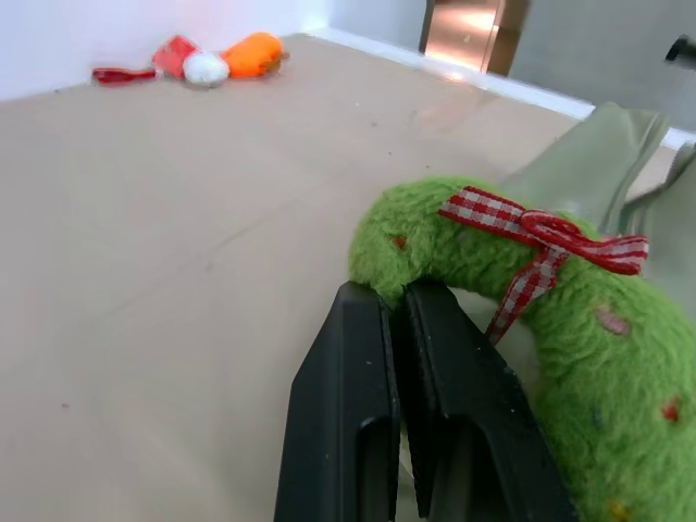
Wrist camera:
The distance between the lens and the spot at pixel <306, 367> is 7 centimetres.
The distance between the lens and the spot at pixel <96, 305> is 28 centimetres.
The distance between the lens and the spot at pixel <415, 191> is 9 centimetres.
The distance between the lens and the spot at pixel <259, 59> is 60 centimetres.
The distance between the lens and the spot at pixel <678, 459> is 6 centimetres.
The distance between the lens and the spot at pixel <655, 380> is 6 centimetres.
